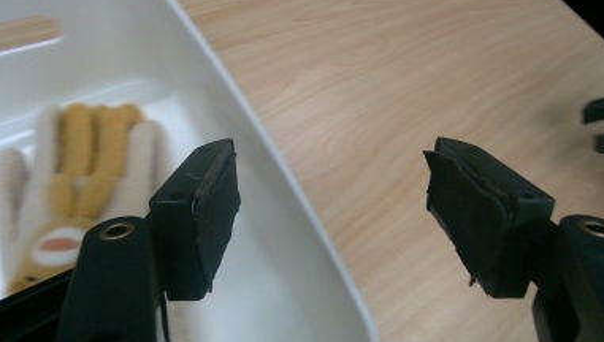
Estimate the true distance between the spot at (70, 143) and the spot at (346, 3). Use a full sentence. The vector from the spot at (70, 143) to the spot at (346, 3) has a length of 0.300 meters.
For this image, determine the depth of the spot at (371, 16). Use a full sentence. The z-distance from the camera to the spot at (371, 16) is 0.375 meters.
The spot at (233, 307) and the spot at (409, 217): which one is nearer to the camera? Use a full sentence. For the spot at (233, 307) versus the spot at (409, 217), closer to the camera is the spot at (233, 307).
Can you tell me whether the spot at (408, 3) or the spot at (70, 143) is closer to the camera? Use a full sentence. Comparing the spot at (408, 3) and the spot at (70, 143), the smaller distance from the camera belongs to the spot at (70, 143).
For this image, is the spot at (346, 3) less than 0.9 meters away from the camera? Yes
How far back from the lens is the spot at (588, 81)? Use a full sentence. The range from the camera to the spot at (588, 81) is 0.409 meters.
How far would I have to move to get from the spot at (409, 217) to the spot at (588, 81) in a straight line? Use a full sentence. The real-world distance between the spot at (409, 217) and the spot at (588, 81) is approximately 0.330 meters.
